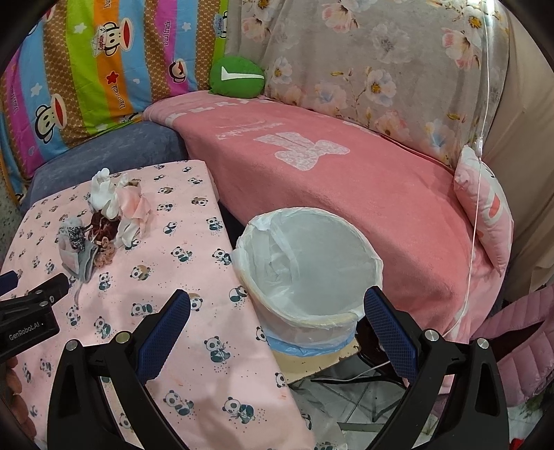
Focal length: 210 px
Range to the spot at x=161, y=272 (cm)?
Approx. 29.1 cm
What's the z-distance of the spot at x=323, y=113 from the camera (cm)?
Approx. 100.4 cm
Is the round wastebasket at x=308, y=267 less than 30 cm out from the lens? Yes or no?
No
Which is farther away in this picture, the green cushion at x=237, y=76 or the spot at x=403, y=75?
The green cushion at x=237, y=76
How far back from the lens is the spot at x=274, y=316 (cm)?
Approx. 27.1 cm
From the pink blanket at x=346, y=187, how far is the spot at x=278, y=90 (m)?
Approx. 0.963 m
